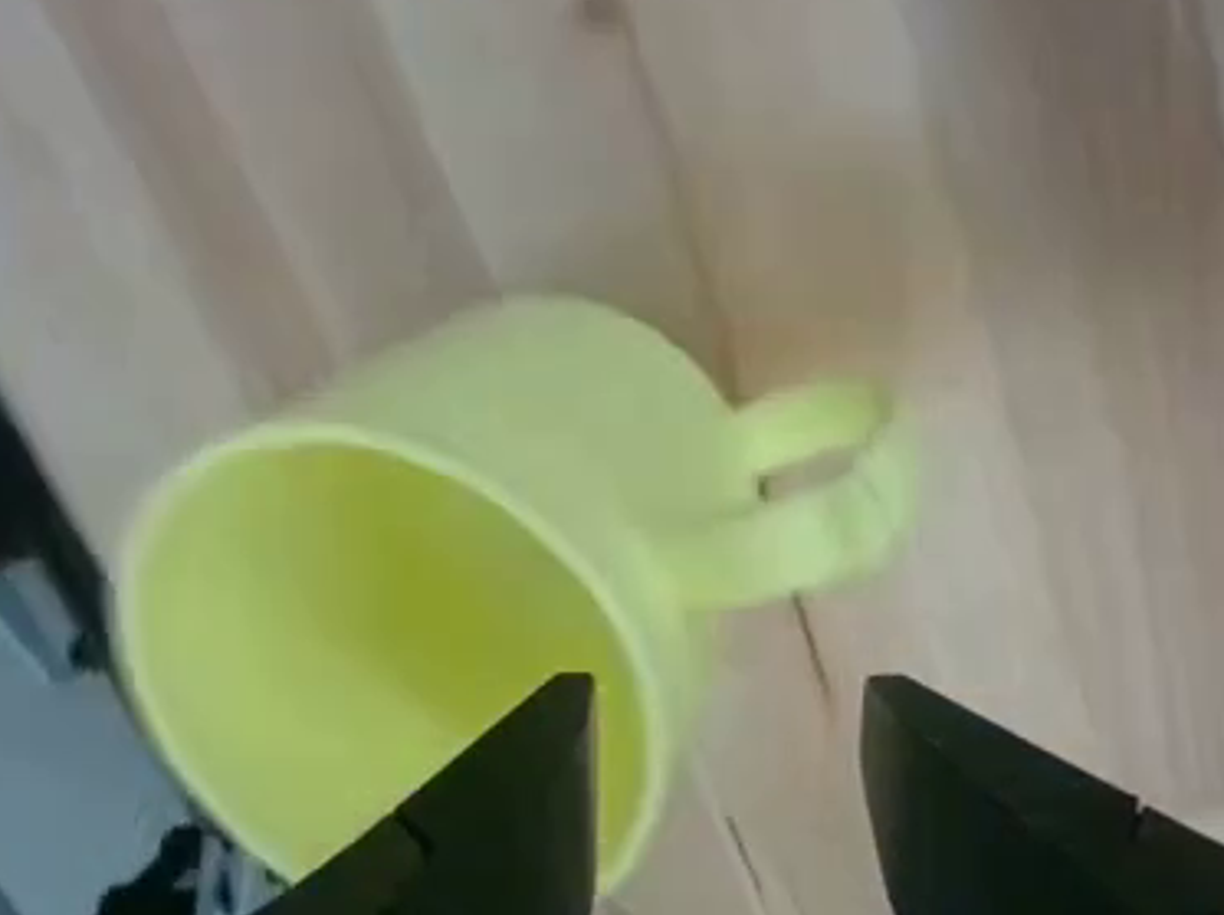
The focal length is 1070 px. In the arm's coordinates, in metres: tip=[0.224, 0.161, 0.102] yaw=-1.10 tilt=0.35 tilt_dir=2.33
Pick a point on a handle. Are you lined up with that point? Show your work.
Handle: pixel (808, 539)
Where the gripper would land: (821, 574)
Error right in the image: about -0.002 m
Error up in the image: about 0.004 m
Image right, in the arm's axes = (cos(yaw), sin(yaw)) = (cos(-1.10), sin(-1.10)) = (0.454, -0.891)
Image up, in the arm's axes = (-sin(yaw), cos(yaw)) = (0.891, 0.454)
Move = error right * image right + error up * image up = -0.002 * (0.454, -0.891) + 0.004 * (0.891, 0.454) = (0.003, 0.004) m
Target = tip + move = (0.224, 0.161) + (0.003, 0.004) = (0.227, 0.165) m
Distance to move = sqrt(0.003^2 + 0.004^2) = 0.005 m
Lined up (within 0.02 m)? 0.005 < 0.02, so yes
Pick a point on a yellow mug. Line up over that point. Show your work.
Yellow mug: pixel (480, 529)
Where the gripper would land: (821, 574)
Error right in the image: about -0.071 m
Error up in the image: about -0.023 m (measured in the arm's xy plane; from this camera angle, the point appears above the landing spot)
Image right, in the arm's axes = (cos(yaw), sin(yaw)) = (cos(-1.10), sin(-1.10)) = (0.454, -0.891)
Image up, in the arm's axes = (-sin(yaw), cos(yaw)) = (0.891, 0.454)
Move = error right * image right + error up * image up = -0.071 * (0.454, -0.891) + (-0.023) * (0.891, 0.454) = (-0.053, 0.053) m
Target = tip + move = (0.224, 0.161) + (-0.053, 0.053) = (0.171, 0.214) m
Distance to move = sqrt((-0.053)^2 + 0.053^2) = 0.075 m
Already lined up (within 0.02 m)? 0.075 >= 0.02, so no
